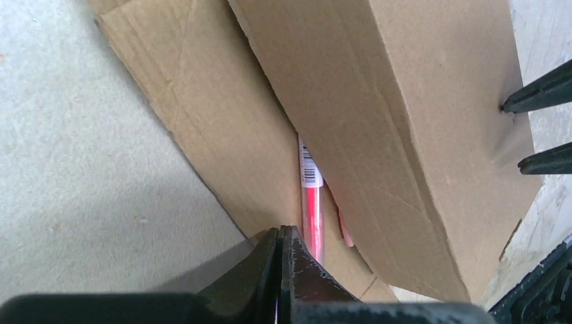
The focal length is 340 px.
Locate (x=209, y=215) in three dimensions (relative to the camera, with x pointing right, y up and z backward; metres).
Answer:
(-0.031, -0.022, -0.137)

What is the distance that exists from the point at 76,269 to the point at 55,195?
26 millimetres

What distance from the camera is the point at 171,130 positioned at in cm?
12.5

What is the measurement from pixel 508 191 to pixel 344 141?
0.313ft

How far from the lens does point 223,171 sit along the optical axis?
138mm

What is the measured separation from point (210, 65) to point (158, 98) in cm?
2.3

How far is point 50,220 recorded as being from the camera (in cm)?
10.9

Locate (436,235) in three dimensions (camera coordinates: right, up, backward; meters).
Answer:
(0.061, -0.030, -0.134)

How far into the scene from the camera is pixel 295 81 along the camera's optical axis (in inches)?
4.90

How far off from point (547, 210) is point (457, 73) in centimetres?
30.4

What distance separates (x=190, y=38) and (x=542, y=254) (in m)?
0.402

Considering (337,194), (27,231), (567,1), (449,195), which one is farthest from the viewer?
(567,1)

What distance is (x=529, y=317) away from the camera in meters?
0.325

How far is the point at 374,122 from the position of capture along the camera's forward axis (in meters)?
0.116

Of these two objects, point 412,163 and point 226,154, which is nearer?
point 412,163

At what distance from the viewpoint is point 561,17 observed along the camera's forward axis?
28.8 cm

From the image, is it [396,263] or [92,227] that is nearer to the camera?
[92,227]

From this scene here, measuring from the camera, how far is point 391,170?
124 mm

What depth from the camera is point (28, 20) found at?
0.101m

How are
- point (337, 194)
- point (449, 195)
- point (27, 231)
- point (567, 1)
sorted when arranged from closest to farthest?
point (27, 231) → point (449, 195) → point (337, 194) → point (567, 1)

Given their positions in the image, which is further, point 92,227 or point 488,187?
point 488,187

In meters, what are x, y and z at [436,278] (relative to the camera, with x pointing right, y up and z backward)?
(0.069, -0.053, -0.149)

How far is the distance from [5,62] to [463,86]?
15.0 centimetres
